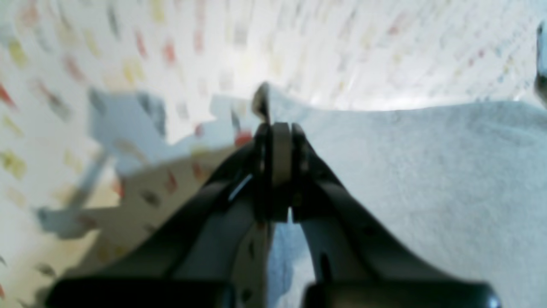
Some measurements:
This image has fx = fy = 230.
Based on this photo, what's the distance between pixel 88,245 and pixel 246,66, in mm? Taking depth into account, pixel 88,245 and pixel 246,66 are 163 mm apart.
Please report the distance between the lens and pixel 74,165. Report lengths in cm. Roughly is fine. Pixel 74,165 lies at roughly 15 cm from the camera.
